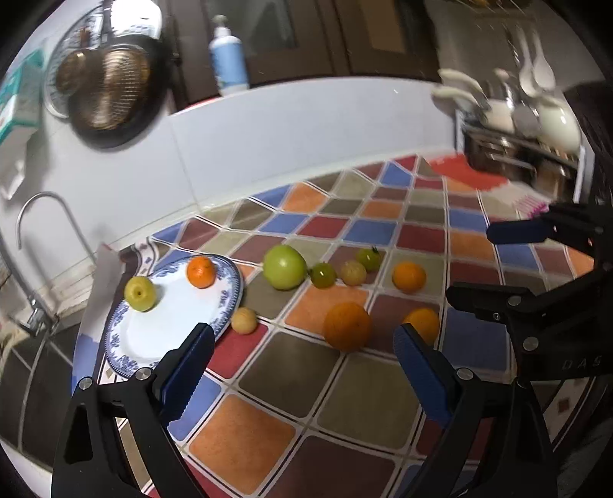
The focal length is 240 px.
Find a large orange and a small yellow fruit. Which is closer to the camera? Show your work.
Large orange: pixel (348, 324), depth ≈ 17.3 cm
Small yellow fruit: pixel (243, 322), depth ≈ 21.3 cm
Depths: 17.3 < 21.3
Closer: large orange
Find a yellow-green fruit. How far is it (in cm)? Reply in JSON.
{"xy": [139, 293], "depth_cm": 25.6}
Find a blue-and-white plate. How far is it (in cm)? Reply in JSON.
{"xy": [137, 339], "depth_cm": 22.9}
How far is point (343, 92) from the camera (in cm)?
39.5
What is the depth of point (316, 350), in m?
0.195
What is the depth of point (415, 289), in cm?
21.4
